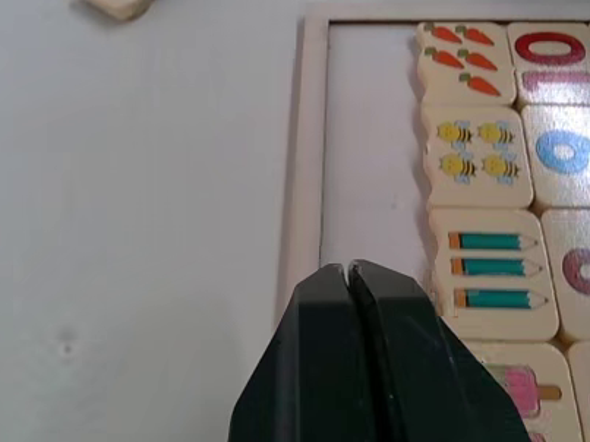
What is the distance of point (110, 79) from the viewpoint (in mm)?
187

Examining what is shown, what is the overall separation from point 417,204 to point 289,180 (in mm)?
36

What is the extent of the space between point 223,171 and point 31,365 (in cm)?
7.0

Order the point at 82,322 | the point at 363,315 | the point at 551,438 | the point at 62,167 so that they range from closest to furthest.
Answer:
the point at 363,315 → the point at 551,438 → the point at 82,322 → the point at 62,167

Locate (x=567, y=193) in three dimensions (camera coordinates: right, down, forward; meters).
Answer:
(0.072, -0.007, 0.153)

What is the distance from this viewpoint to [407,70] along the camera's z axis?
0.183 metres

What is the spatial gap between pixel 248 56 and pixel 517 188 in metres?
0.095

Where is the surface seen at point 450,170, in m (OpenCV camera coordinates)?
(0.043, -0.014, 0.159)

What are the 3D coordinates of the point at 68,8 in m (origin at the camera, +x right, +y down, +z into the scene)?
(-0.082, -0.077, 0.207)

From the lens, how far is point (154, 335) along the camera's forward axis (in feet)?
0.458

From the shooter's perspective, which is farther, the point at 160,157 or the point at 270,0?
the point at 270,0

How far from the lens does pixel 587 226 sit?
0.483 feet

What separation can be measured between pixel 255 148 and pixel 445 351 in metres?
0.110

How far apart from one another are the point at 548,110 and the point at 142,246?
12.1cm

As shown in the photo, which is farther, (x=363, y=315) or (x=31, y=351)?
(x=31, y=351)

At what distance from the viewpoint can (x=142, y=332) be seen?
0.140 m

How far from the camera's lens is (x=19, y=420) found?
13.0 centimetres

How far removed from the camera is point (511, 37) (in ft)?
0.609

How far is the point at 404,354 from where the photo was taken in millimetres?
70

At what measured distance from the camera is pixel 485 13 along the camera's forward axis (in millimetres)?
196

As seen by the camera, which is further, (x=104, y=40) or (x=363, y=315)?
(x=104, y=40)

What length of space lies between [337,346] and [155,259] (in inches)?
3.55

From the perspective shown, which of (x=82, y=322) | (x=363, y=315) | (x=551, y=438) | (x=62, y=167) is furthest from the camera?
(x=62, y=167)
